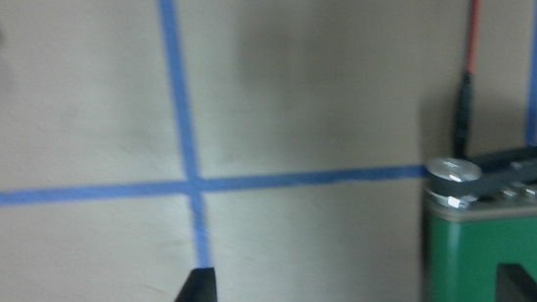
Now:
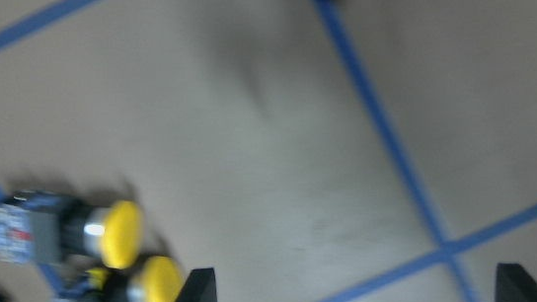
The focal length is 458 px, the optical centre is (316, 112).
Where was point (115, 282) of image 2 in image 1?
out of view
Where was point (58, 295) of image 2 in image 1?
out of view
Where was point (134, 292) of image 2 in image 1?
out of view
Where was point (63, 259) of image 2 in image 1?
out of view
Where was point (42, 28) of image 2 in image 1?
out of view
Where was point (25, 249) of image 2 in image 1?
out of view
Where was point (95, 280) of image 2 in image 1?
out of view
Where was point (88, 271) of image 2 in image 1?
out of view
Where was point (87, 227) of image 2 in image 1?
out of view
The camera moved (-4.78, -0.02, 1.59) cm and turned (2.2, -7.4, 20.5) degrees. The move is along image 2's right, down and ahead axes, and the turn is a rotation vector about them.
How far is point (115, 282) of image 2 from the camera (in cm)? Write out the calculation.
In image 1: out of view, so can't triangulate
Depth by eye ≈ 28.2 cm
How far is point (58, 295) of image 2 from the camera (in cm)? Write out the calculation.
In image 1: out of view, so can't triangulate
Depth by eye ≈ 27.6 cm
